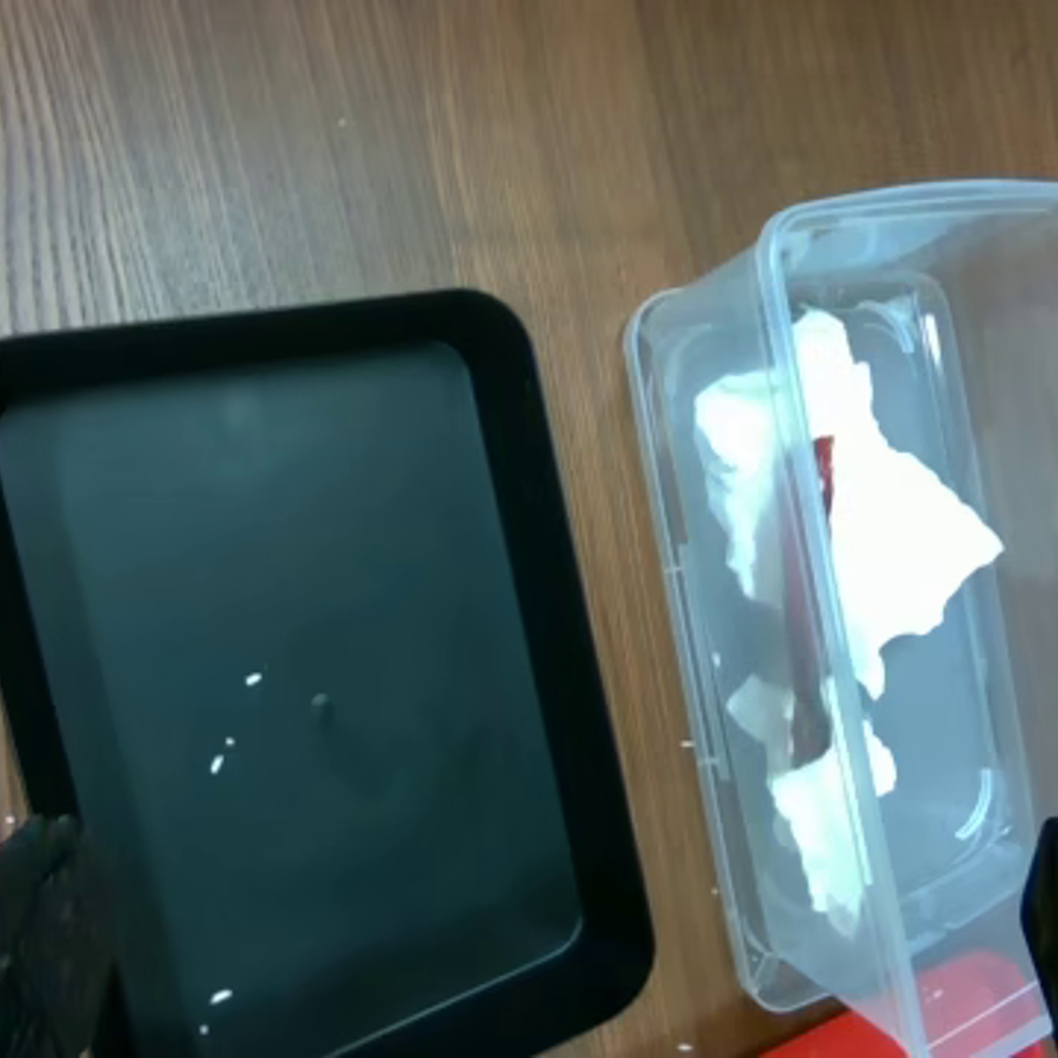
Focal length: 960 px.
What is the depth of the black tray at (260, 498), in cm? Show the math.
Actual size ≈ 19.8 cm
Edges: (16, 749), (586, 629)
Size in the image = √((586 - 16)² + (749 - 629)²) = 582 px
Distance = focal length · actual size / size in the image = 960 · 19.8 / 582 = 32.7 cm
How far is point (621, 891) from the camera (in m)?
0.372
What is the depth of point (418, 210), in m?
0.373
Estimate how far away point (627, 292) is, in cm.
41.2
